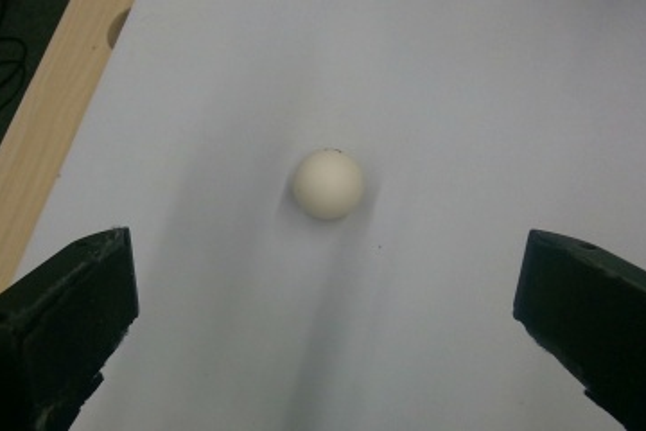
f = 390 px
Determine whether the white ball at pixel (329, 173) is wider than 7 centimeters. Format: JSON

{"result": false}

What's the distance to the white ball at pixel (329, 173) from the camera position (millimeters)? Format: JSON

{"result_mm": 212}

